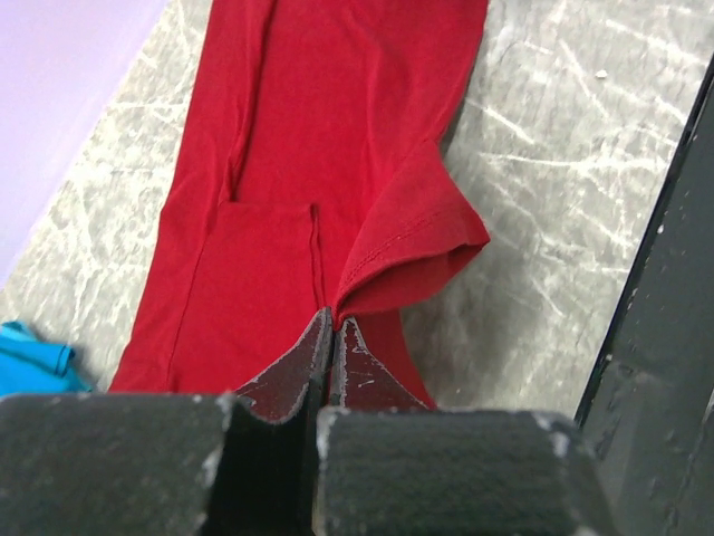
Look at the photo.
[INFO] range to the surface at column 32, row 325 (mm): 558
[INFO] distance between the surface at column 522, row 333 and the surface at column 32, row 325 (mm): 589
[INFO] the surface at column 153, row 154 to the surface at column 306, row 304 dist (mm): 326
